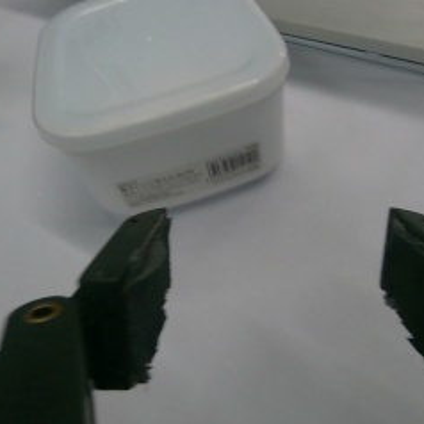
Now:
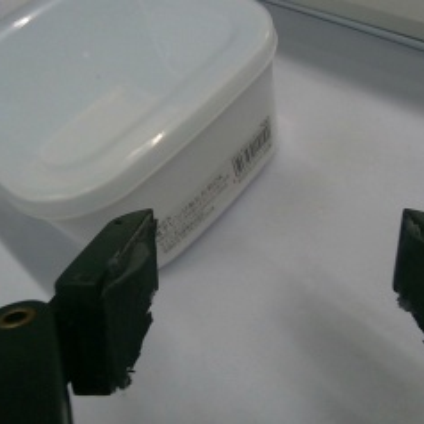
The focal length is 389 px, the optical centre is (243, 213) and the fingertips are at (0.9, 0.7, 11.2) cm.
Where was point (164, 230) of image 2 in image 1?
[131, 190]
